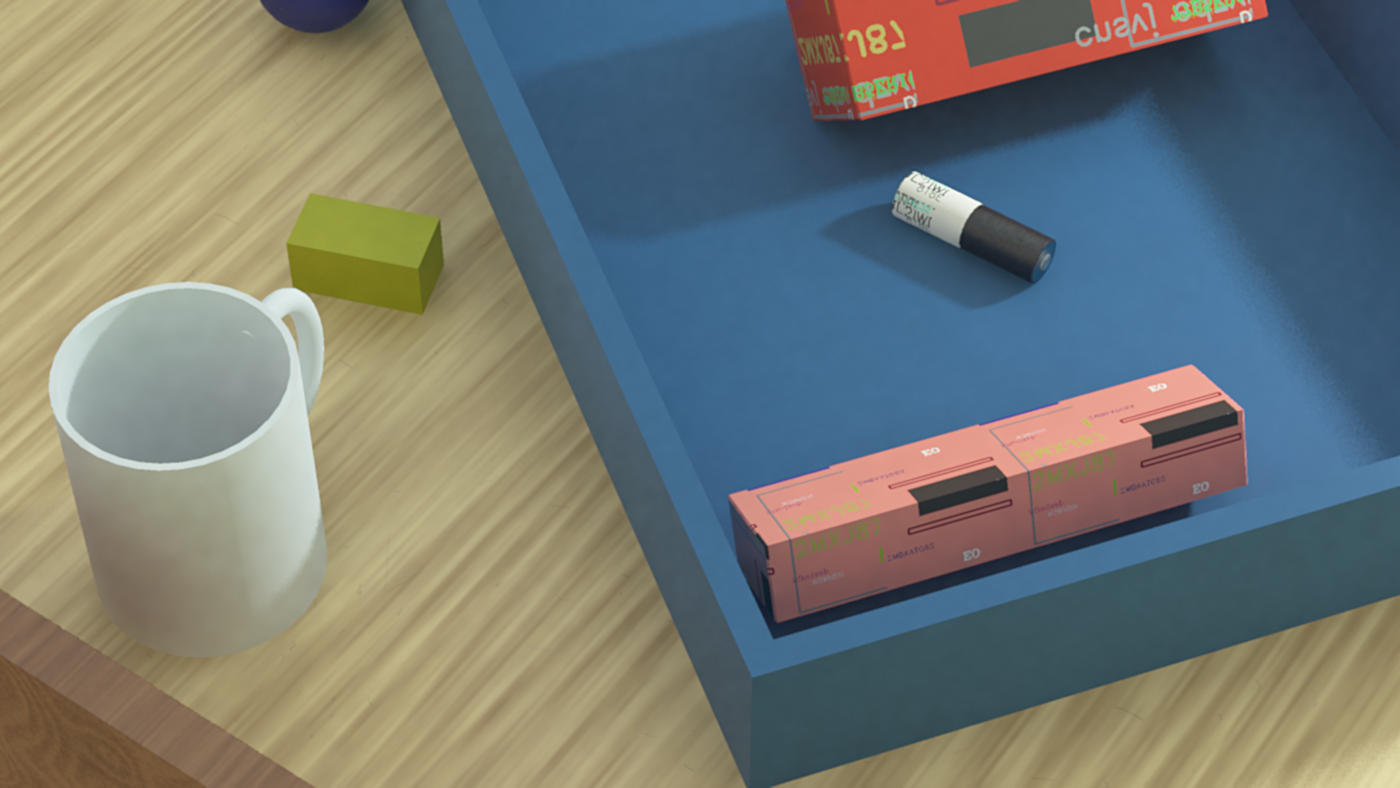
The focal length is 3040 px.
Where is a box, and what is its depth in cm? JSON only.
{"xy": [987, 491], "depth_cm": 116.5}
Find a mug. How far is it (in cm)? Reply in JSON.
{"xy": [213, 516], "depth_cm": 111.0}
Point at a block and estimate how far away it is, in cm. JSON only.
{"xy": [365, 253], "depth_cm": 127.1}
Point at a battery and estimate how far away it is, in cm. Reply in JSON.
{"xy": [974, 227], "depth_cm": 129.2}
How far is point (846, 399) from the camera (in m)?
1.254
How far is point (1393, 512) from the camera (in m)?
1.146
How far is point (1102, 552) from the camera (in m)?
1.112
